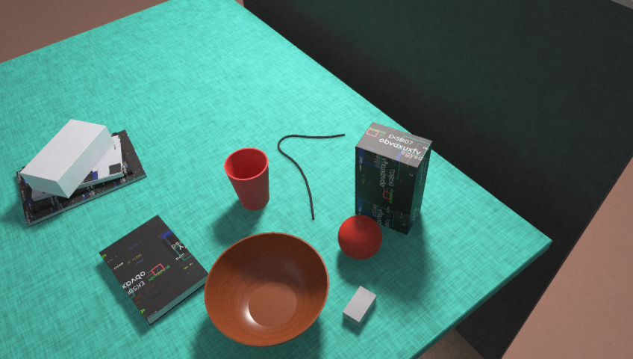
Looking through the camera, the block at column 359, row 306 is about 29 inches away.
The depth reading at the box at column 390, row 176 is 30 inches.
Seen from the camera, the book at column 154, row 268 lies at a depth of 32 inches.
